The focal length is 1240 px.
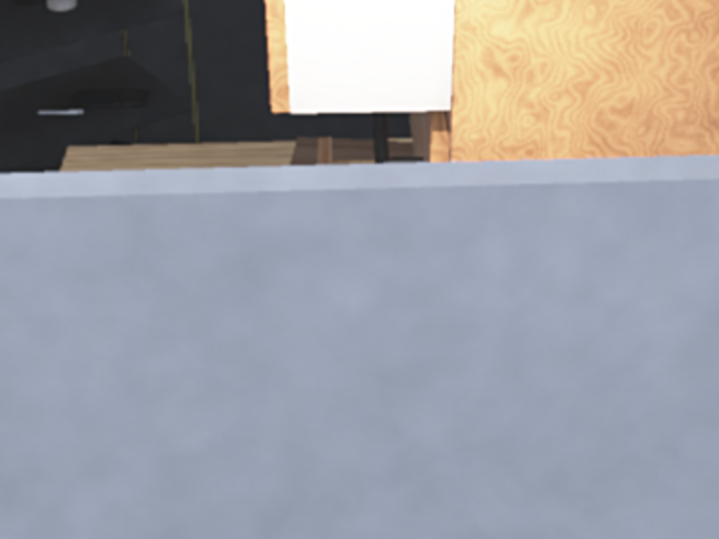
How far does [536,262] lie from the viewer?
0.54 m

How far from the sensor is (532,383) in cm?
57.7

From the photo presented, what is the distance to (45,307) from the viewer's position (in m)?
0.54

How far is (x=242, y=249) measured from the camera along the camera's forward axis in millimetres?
529

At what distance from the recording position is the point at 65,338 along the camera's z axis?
553mm
